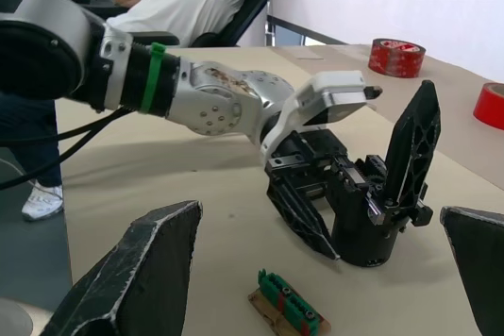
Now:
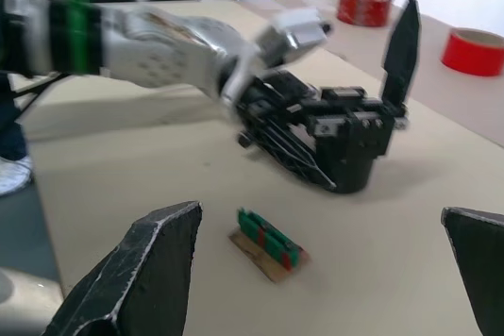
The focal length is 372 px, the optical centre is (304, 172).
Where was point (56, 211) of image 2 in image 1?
[82, 259]
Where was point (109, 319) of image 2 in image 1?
on the gripper
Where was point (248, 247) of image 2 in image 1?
[267, 312]
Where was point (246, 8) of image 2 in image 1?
[283, 56]
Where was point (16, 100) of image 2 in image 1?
[59, 143]
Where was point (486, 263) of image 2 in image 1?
on the gripper
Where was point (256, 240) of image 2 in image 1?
[276, 304]
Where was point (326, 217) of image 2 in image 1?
[349, 282]
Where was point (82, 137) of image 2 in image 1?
[115, 182]
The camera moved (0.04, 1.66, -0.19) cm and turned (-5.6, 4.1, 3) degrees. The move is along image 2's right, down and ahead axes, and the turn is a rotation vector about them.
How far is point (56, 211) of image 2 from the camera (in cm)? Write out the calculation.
Match in image 1: (82, 259)
Lens distortion: too large to triangulate
Depth by eye ≈ 23.6 cm
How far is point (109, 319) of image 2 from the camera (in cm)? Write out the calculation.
Match in image 1: it moves with the camera, so can't triangulate
Depth by eye ≈ 5.7 cm
